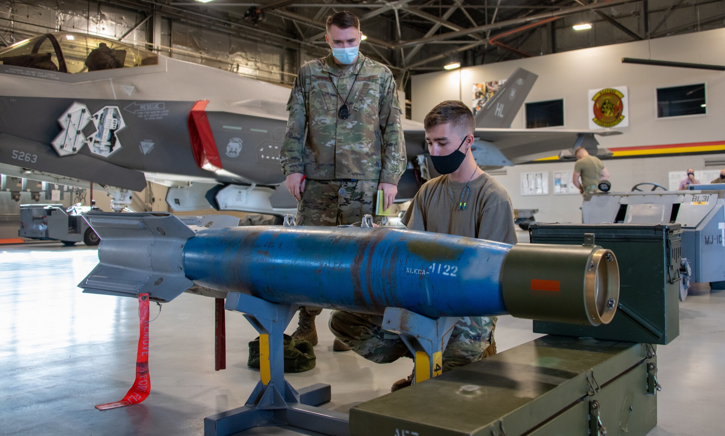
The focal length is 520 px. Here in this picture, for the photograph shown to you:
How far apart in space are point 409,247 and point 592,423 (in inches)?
30.1

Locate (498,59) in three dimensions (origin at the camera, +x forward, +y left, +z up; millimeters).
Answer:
(20188, -5303, 6162)

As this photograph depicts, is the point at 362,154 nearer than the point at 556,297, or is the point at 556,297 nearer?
the point at 556,297

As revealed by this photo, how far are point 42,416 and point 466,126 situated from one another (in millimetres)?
2098

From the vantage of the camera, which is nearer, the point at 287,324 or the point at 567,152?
the point at 287,324

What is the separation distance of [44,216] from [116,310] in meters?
7.36

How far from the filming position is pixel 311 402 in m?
2.24

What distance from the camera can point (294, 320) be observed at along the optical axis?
4238 mm

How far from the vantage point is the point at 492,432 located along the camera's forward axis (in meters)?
1.12

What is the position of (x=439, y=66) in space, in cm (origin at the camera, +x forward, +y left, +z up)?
(2102, -313, 612)

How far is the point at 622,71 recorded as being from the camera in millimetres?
16469

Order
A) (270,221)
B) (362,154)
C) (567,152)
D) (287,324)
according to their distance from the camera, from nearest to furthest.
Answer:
(287,324) → (362,154) → (270,221) → (567,152)

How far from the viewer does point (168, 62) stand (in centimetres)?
699

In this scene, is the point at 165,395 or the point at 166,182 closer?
the point at 165,395

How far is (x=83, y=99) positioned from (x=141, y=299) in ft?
15.7

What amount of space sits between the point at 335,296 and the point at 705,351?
2.51 metres

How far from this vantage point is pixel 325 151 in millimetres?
3039

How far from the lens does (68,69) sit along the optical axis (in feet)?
20.5

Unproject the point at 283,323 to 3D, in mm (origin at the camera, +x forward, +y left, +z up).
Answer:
(2064, 315, -417)

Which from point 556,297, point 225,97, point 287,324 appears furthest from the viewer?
point 225,97

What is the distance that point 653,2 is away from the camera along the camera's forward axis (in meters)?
17.0

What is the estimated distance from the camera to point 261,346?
79.8 inches

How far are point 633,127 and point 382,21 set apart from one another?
9.37 m
